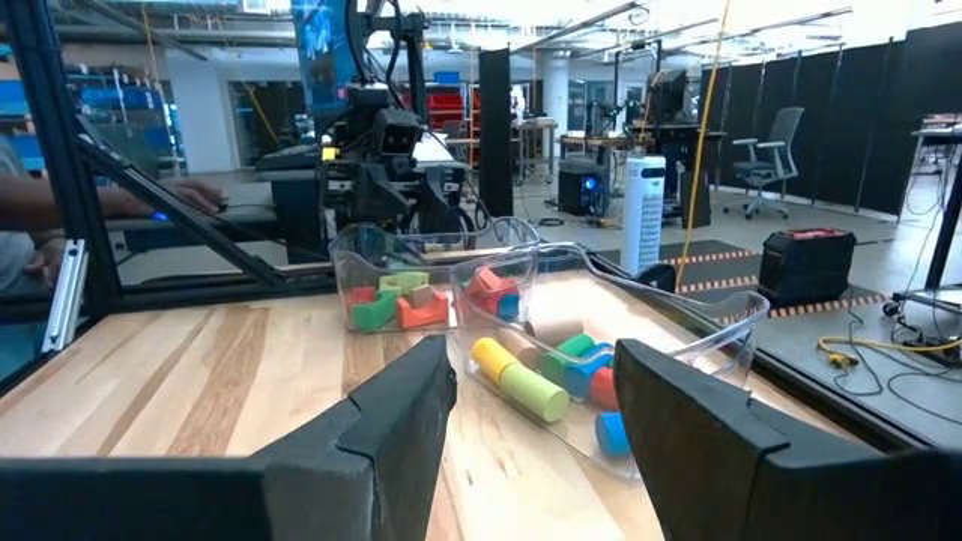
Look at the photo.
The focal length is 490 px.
Hand frame: the blue block @ (609, 427)'s up/down offset from the tool axis, in m? Use signs: + is up.
-0.181
In the direction the gripper is pointing, how far off is the blue block @ (609, 427), in m?
0.205
Need to know: does aligning with the blue block @ (609, 427) require a leftward move of the jaws? Answer yes or no.
no
